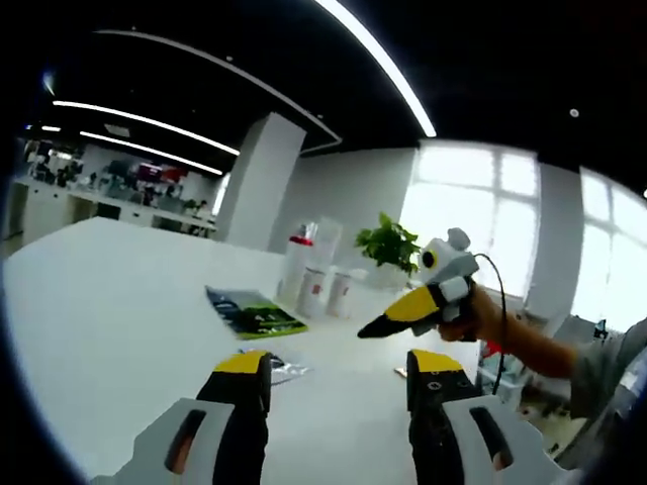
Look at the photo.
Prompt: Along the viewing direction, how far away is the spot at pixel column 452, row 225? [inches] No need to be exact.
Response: 86 inches

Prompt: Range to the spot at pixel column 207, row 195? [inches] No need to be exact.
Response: 172 inches

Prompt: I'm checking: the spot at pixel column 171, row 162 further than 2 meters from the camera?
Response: Yes

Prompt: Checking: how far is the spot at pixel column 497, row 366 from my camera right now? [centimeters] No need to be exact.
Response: 73 centimeters

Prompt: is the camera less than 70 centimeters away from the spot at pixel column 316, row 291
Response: Yes

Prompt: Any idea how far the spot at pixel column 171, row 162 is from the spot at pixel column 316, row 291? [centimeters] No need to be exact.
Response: 534 centimeters

